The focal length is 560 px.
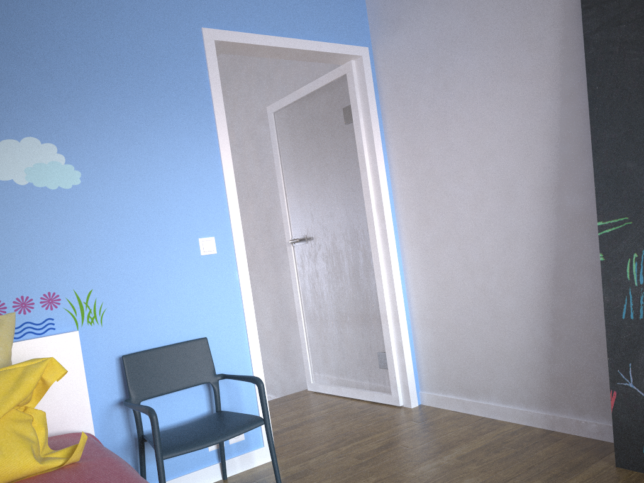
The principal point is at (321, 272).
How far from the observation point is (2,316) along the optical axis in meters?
2.03

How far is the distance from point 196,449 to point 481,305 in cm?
158

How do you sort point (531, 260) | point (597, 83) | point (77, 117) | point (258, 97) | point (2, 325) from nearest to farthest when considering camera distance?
point (2, 325) → point (597, 83) → point (77, 117) → point (531, 260) → point (258, 97)

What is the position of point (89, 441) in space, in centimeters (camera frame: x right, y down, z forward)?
(-83, 61, 199)

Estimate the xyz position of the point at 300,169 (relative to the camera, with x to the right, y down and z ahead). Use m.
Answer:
(-0.14, -0.70, 3.79)

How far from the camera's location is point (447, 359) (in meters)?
3.11

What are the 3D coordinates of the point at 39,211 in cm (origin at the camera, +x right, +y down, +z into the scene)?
(-114, -24, 224)

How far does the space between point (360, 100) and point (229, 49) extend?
83cm

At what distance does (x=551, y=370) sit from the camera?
8.47 feet

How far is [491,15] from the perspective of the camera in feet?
8.48

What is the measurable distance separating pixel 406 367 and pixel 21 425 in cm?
216

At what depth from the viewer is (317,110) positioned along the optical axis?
3573mm

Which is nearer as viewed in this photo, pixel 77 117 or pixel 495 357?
pixel 77 117

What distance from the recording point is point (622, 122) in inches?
81.5

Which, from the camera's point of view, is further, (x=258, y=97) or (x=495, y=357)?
(x=258, y=97)

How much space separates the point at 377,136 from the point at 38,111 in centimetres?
178

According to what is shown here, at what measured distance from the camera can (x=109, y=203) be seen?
239 cm

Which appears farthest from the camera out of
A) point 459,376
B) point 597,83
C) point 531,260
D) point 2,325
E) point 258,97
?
point 258,97

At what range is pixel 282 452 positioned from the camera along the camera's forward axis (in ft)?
9.32

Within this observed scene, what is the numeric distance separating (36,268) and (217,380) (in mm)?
889

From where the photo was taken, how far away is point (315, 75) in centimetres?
376

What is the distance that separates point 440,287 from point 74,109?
2.00 meters

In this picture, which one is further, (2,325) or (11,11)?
(11,11)
